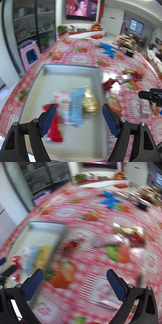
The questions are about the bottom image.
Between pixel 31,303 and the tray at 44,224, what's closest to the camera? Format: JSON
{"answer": "pixel 31,303"}
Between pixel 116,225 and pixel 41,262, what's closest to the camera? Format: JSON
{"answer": "pixel 41,262"}
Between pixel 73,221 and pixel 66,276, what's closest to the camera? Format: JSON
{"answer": "pixel 66,276"}
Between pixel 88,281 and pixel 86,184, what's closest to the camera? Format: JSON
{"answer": "pixel 88,281"}
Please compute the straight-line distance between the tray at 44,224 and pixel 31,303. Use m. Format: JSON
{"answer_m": 0.281}
